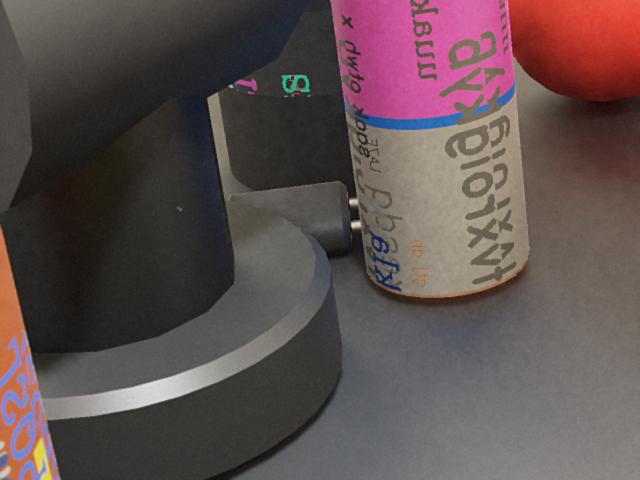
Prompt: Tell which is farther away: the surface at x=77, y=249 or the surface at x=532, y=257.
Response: surface at x=532, y=257

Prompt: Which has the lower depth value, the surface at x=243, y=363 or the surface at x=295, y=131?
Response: surface at x=243, y=363

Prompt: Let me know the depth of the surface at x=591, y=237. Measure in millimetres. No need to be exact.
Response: 564

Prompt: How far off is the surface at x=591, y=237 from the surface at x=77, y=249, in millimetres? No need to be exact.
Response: 191

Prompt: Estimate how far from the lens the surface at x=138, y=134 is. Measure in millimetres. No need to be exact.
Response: 445

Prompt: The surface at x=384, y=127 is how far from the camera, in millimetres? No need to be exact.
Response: 511

